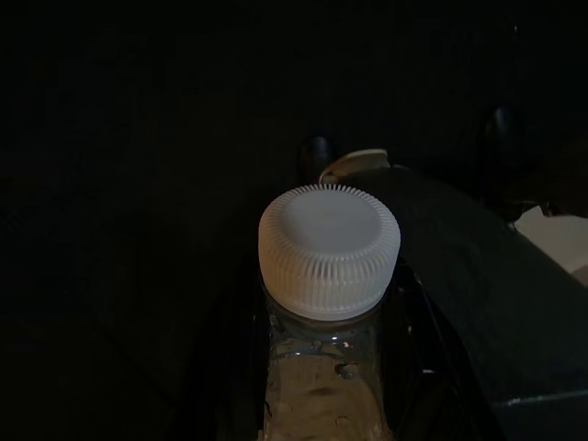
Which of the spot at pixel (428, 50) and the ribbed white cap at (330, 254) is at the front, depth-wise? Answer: the ribbed white cap at (330, 254)
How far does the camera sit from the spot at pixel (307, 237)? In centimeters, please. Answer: 7.3 centimeters
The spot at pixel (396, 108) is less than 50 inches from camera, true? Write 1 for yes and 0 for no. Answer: 1
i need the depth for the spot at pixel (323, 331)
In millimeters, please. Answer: 74 millimeters
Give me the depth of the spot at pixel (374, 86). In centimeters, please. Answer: 57.3 centimeters
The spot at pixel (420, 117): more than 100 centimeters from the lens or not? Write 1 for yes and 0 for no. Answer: 0
